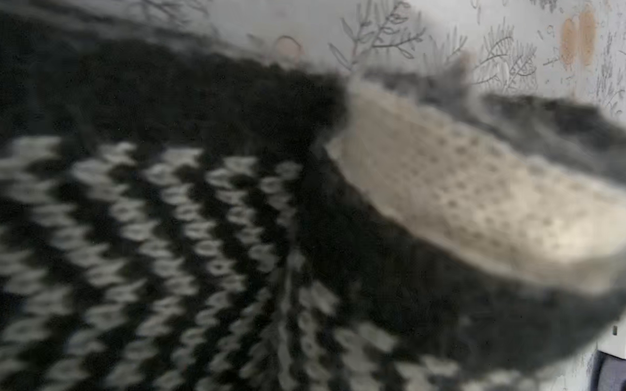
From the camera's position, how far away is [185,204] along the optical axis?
7.1cm

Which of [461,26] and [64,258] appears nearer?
[64,258]

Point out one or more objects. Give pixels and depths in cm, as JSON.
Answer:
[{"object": "scarf", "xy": [152, 256], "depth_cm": 6.8}]

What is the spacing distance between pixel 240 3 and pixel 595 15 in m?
0.29

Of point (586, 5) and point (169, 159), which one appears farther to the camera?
point (586, 5)

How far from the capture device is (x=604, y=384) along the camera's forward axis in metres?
0.32

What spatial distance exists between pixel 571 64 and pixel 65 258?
0.29 metres

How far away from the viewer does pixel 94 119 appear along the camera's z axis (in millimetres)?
65

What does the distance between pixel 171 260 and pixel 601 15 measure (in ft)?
1.14

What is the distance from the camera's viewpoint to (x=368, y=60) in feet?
0.37

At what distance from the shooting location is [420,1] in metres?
0.13

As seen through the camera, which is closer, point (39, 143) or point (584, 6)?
point (39, 143)

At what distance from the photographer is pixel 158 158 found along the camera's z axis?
69mm

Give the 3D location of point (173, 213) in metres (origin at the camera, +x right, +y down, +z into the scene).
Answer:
(-0.027, 0.004, 0.070)

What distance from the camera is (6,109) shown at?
0.194 feet

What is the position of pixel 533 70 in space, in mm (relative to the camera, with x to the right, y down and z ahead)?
(124, -65, 194)

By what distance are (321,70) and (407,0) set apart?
0.158 feet

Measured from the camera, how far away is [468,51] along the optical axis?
0.494 feet
